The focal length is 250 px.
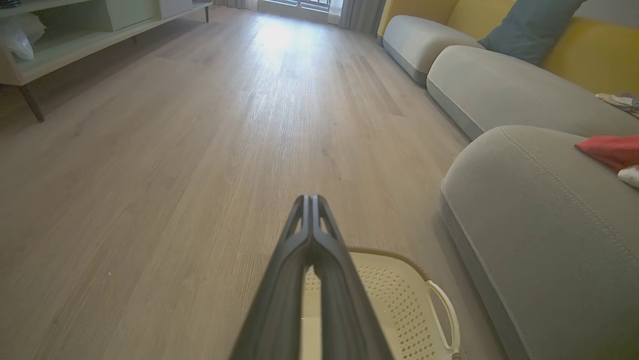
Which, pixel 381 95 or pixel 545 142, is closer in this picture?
pixel 545 142

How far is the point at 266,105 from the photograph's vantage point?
3.799 feet

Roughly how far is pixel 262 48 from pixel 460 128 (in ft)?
4.847

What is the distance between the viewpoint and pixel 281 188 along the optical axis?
76.5cm

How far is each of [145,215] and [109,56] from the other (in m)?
1.222

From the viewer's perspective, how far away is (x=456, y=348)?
0.348m

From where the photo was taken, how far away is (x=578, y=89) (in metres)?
1.024

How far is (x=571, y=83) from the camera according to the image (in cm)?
111.3

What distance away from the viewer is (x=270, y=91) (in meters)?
1.290

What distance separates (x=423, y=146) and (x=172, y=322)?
1094 mm

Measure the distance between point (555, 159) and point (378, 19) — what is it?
3313 mm

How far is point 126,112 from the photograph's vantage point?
0.929 metres

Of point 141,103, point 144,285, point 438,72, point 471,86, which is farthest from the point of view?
point 438,72

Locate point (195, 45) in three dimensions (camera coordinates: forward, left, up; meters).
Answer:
(1.647, 0.827, 0.866)

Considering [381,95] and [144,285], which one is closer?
[144,285]

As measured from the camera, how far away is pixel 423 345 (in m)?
0.413

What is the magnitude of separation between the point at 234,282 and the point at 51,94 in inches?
44.38

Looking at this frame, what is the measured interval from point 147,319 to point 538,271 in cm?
71.1

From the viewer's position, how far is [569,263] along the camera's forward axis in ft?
1.195

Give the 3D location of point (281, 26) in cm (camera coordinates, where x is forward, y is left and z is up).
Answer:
(256.2, 37.6, 154.0)

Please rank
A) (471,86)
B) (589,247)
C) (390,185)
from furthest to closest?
(471,86) > (390,185) > (589,247)

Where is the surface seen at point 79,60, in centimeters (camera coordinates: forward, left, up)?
(118.2, 120.4, 56.6)

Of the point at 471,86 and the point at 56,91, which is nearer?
the point at 56,91
